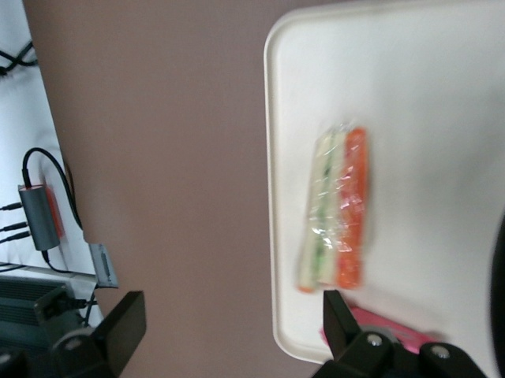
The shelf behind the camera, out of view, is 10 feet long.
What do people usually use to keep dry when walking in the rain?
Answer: An umbrella or raincoat
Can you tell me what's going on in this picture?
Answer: A pale tray on a brown surface holds a clear-wrapped item with pale and orange sticks, with black gripper parts at the bottom edge and cables and electronics off to the left.
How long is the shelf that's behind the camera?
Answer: 10 feet
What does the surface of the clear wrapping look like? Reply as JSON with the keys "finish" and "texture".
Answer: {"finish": "shiny", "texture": "crinkled"}
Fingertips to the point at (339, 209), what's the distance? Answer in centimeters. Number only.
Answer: 17.7
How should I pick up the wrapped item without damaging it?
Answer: Grip it gently across its narrow sides so the contents aren't squashed.
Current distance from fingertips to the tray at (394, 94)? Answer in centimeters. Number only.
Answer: 22.1
